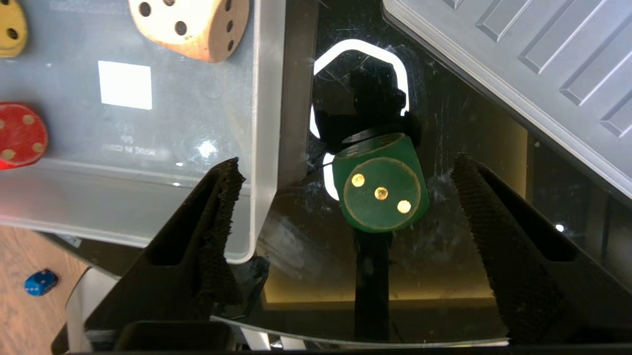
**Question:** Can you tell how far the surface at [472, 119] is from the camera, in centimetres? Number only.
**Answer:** 20.4

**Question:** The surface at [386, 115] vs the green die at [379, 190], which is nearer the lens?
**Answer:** green die at [379, 190]

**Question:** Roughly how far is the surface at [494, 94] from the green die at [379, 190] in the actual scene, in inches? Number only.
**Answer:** 3.9

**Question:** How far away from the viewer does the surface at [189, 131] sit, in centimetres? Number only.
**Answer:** 24.7

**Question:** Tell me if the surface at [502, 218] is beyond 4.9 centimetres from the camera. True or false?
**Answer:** true

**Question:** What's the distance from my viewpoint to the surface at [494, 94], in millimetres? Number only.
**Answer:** 198

